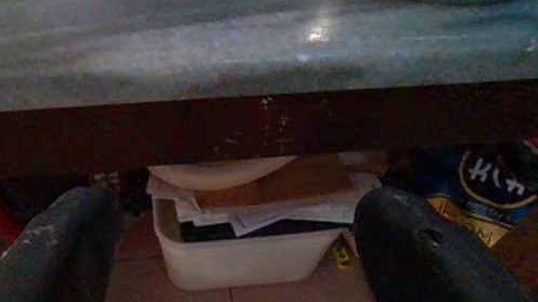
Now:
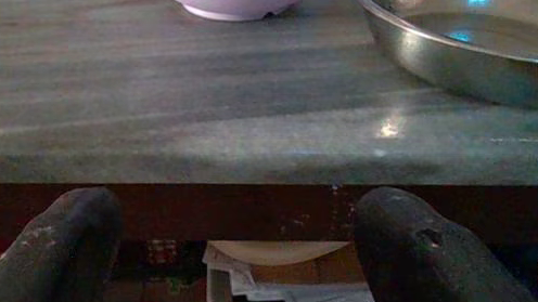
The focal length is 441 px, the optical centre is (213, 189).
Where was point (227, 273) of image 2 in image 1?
[172, 201]
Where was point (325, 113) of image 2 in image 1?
[247, 18]
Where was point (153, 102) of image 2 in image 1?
[58, 16]
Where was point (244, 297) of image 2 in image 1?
[191, 223]
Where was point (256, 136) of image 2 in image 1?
[174, 48]
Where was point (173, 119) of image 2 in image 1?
[81, 34]
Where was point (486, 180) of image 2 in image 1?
[408, 80]
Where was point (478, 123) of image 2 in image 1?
[401, 23]
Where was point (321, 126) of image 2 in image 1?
[243, 32]
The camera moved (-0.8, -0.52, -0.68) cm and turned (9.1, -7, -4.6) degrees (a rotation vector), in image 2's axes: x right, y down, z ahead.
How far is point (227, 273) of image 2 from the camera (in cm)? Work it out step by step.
In image 1: (172, 201)
Lens distortion: small
Corrected for the turn = (172, 201) rotated by (-9.1, 7, 4.6) degrees = (222, 271)
Parallax in x = 222 - 227 = -5 px, too small to triangulate
Depth by eye ~ 68.8 cm
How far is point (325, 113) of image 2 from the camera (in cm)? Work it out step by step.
In image 1: (247, 18)
Lens distortion: small
Corrected for the turn = (247, 18) rotated by (-9.1, 7, 4.6) degrees = (310, 97)
Parallax in y = 97 - 113 = -16 px
Pixels from centre = 97 - 189 = -92 px
Depth = (focal length * move down - pixels from centre * move ahead) / parallax = (441 * (-0.52) - (-92) * (-0.68)) / (-16) = (-229.32 - 62.56) / (-16) = -291.88 / (-16) = 18.2 cm
